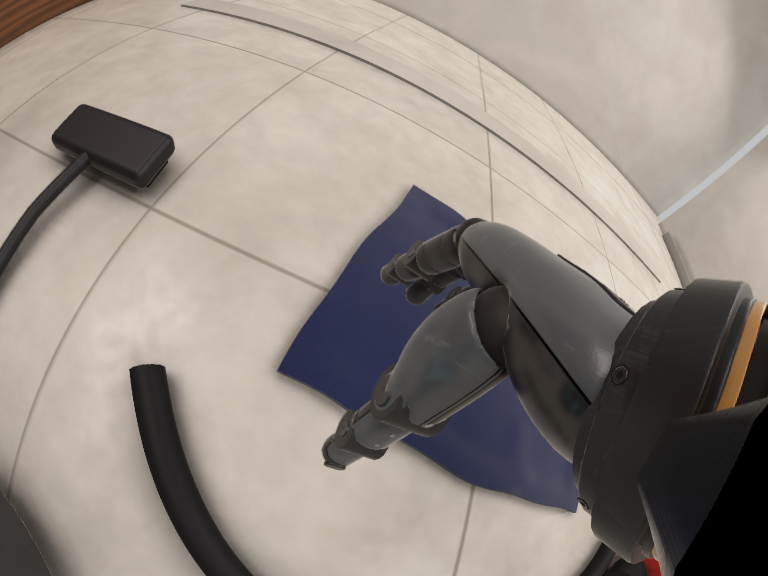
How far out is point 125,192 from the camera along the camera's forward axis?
0.305 meters

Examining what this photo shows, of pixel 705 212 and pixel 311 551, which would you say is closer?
pixel 311 551

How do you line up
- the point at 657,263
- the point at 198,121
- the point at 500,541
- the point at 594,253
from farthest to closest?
the point at 657,263
the point at 594,253
the point at 198,121
the point at 500,541

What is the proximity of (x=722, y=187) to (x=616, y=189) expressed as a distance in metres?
1.095

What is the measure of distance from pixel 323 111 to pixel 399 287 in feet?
1.279

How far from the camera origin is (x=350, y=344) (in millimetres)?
347

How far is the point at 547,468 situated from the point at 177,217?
0.614 m

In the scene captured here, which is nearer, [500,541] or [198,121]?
[500,541]

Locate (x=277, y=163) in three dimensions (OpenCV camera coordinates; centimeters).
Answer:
(-16.0, -18.7, 43.2)

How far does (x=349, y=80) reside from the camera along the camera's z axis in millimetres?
649

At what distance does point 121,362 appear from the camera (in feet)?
0.765

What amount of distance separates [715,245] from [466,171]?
2104 mm

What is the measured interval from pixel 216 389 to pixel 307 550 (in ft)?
0.605

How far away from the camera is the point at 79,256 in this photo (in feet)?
0.811

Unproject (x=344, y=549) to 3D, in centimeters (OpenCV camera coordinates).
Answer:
(-4.0, 26.3, 24.1)

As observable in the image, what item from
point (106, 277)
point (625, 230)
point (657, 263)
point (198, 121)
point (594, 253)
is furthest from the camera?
point (657, 263)

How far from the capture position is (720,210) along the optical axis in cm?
124.3

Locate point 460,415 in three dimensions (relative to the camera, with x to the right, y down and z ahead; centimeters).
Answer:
(9.4, 15.7, 36.2)

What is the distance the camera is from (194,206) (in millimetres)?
344

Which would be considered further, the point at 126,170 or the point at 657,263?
the point at 657,263

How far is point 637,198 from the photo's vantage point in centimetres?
173.3

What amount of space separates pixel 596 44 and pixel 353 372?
7.214ft

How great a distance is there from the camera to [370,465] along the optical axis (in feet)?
0.975
